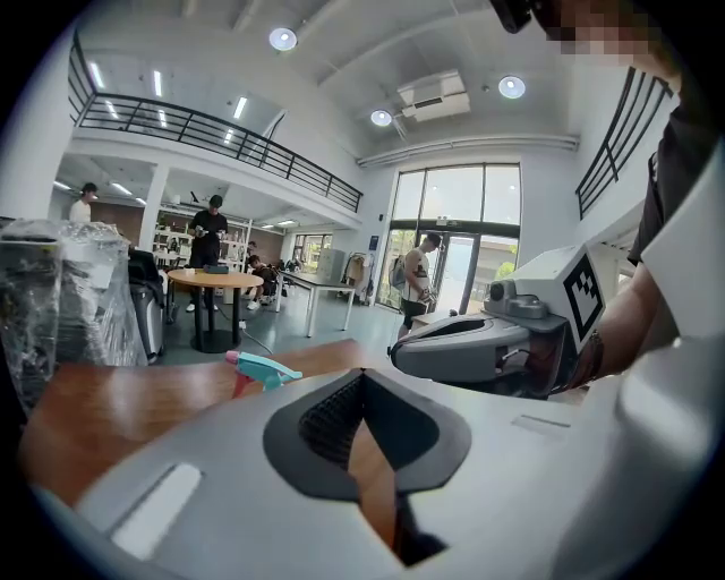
Query: What's the camera depth reading for the point at (468, 147)? Roughly is fine.
Result: 10 feet
Query: Based on this photo, what's the distance between the point at (468, 147) and the point at (387, 193)? Roughly is fine.
Result: 8 feet
Query: Q: distance between the point at (470, 222) and the point at (401, 214)? Roughly is fine.
Result: 6 feet
